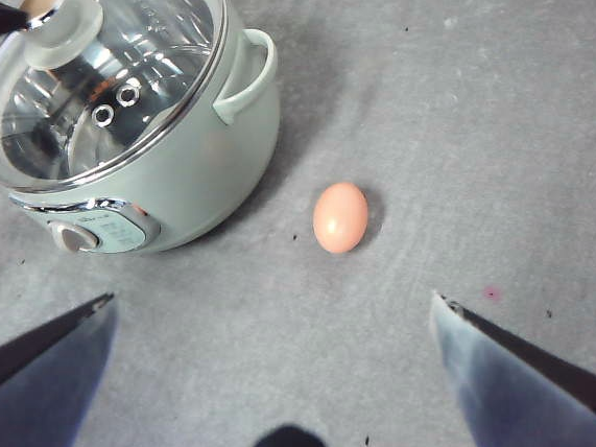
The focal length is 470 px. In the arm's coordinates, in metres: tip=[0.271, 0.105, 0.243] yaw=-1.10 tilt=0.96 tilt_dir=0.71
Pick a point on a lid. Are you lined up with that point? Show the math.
Lid: at (99, 81)
Spot straight below the gripper: (383, 421)
Offset right in the image ≈ -0.226 m
Offset up in the image ≈ 0.291 m
Image right, in the arm's axes = (cos(yaw), sin(yaw)) = (cos(-1.10), sin(-1.10)) = (0.454, -0.891)
Image up, in the arm's axes = (-sin(yaw), cos(yaw)) = (0.891, 0.454)
Move = offset right · image right + offset up · image up = -0.226 · (0.454, -0.891) + 0.291 · (0.891, 0.454) = (0.157, 0.333) m
New position = tip + move = (0.271, 0.105) + (0.157, 0.333) = (0.428, 0.438) m
Length of the move = √(0.157² + 0.333²) = 0.368 m
Lined up (within 0.02 m)? 0.368 ≥ 0.02, so no
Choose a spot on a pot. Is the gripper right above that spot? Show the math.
Pot: at (193, 174)
Spot straight below the gripper: (383, 421)
Offset right in the image ≈ -0.112 m
Offset up in the image ≈ 0.159 m
Image right, in the arm's axes = (cos(yaw), sin(yaw)) = (cos(-1.10), sin(-1.10)) = (0.454, -0.891)
Image up, in the arm's axes = (-sin(yaw), cos(yaw)) = (0.891, 0.454)
Move = offset right · image right + offset up · image up = -0.112 · (0.454, -0.891) + 0.159 · (0.891, 0.454) = (0.091, 0.172) m
New position = tip + move = (0.271, 0.105) + (0.091, 0.172) = (0.362, 0.277) m
Length of the move = √(0.091² + 0.172²) = 0.195 m
Lined up (within 0.02 m)? 0.195 ≥ 0.02, so no
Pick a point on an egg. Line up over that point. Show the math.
Egg: at (340, 217)
Spot straight below the gripper: (383, 421)
Offset right in the image ≈ -0.013 m
Offset up in the image ≈ 0.136 m
Image right, in the arm's axes = (cos(yaw), sin(yaw)) = (cos(-1.10), sin(-1.10)) = (0.454, -0.891)
Image up, in the arm's axes = (-sin(yaw), cos(yaw)) = (0.891, 0.454)
Move = offset right · image right + offset up · image up = -0.013 · (0.454, -0.891) + 0.136 · (0.891, 0.454) = (0.115, 0.073) m
New position = tip + move = (0.271, 0.105) + (0.115, 0.073) = (0.386, 0.178) m
Length of the move = √(0.115² + 0.073²) = 0.136 m
Already lined up (within 0.02 m)? 0.136 ≥ 0.02, so no
